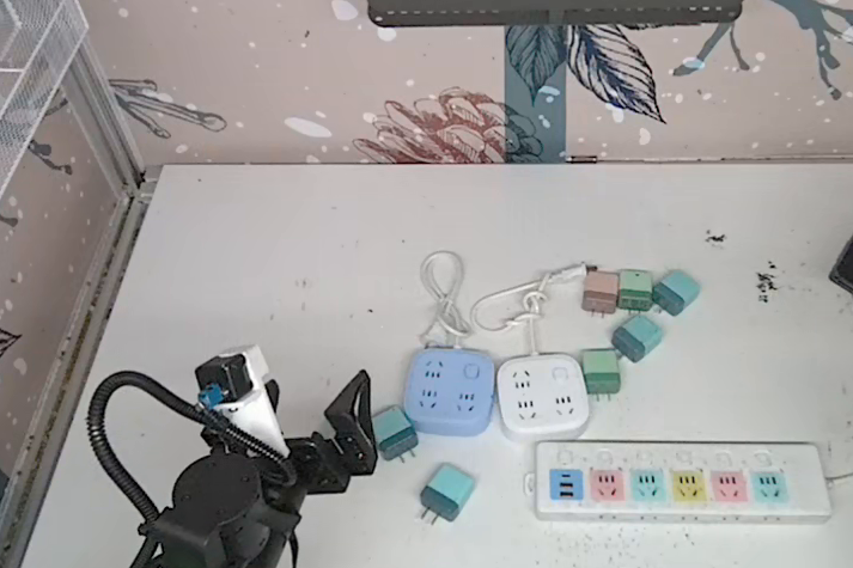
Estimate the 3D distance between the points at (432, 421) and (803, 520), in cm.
40.2
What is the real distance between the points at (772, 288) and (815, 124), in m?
0.272
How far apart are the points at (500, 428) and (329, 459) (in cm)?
30.5
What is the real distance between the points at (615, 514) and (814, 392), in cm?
28.7
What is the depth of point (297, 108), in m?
1.205
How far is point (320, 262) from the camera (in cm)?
112.9
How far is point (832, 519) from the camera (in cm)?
89.7
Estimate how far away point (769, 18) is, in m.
1.096
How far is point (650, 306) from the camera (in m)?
1.069
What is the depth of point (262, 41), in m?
1.128
